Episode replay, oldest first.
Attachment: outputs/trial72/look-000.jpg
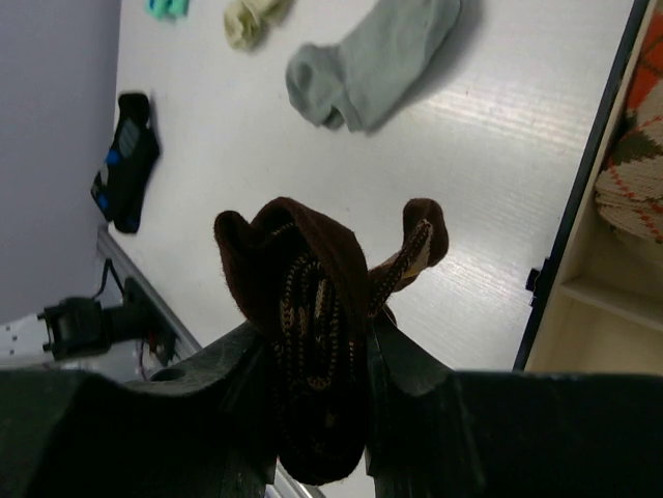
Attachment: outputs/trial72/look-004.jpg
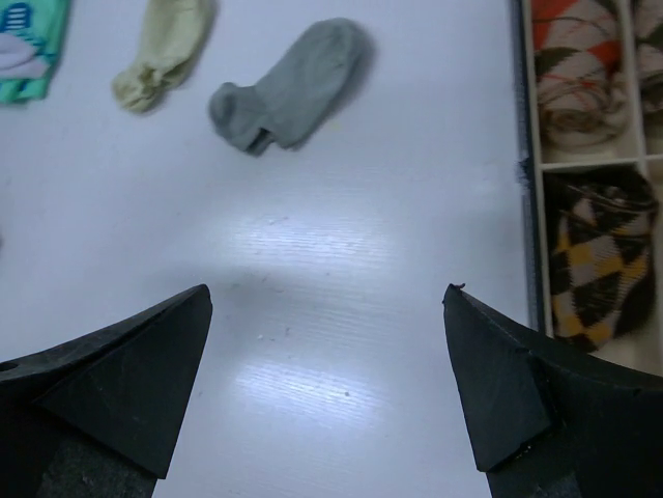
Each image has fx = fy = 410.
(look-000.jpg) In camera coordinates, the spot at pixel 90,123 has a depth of 77.9 cm.
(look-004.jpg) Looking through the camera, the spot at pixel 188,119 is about 43.3 cm away.
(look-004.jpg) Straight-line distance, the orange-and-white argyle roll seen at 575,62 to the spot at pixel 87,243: 49.5 cm.
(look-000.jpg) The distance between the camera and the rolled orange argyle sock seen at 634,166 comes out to 16.1 cm.
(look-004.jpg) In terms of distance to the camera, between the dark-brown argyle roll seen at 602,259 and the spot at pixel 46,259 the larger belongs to the spot at pixel 46,259.
